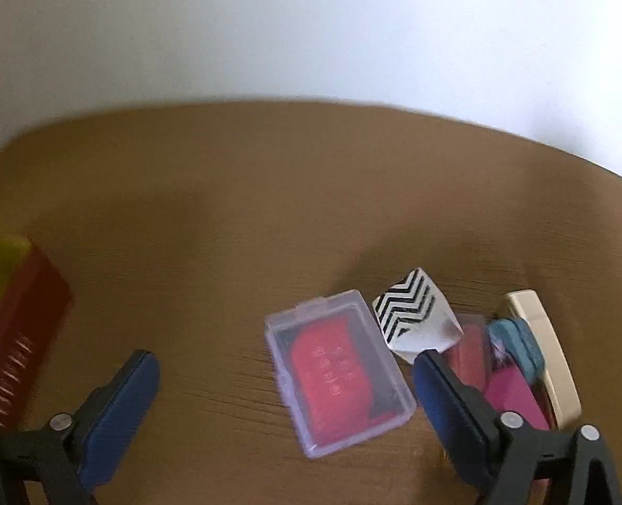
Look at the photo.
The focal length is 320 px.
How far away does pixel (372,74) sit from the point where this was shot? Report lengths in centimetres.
35.4 centimeters
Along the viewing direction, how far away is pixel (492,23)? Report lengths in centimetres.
26.2 centimeters
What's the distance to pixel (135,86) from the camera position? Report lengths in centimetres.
39.4 centimeters
